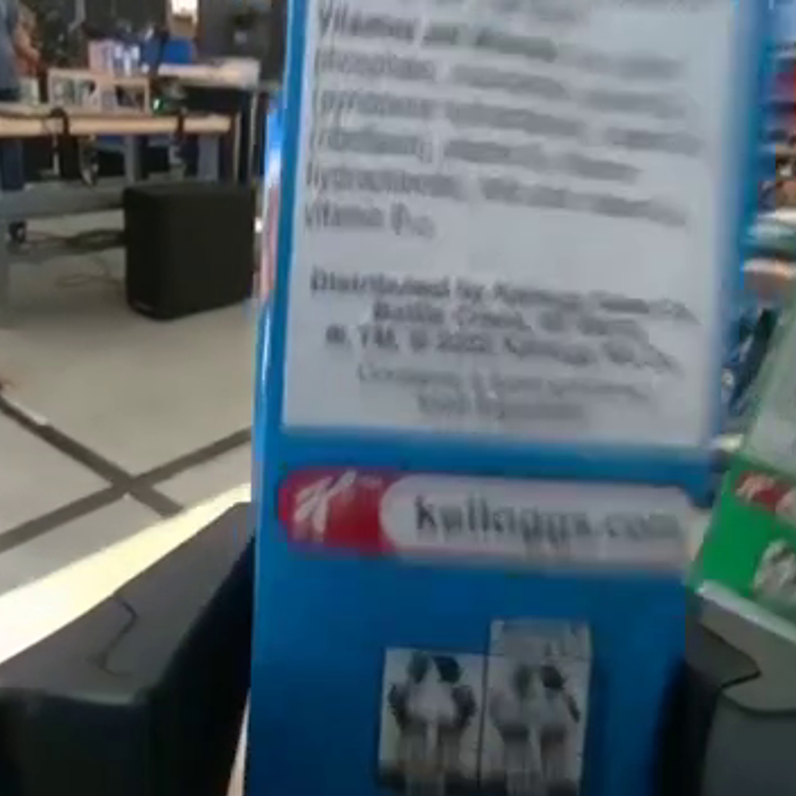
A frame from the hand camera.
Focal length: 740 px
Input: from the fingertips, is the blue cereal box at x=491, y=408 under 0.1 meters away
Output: yes
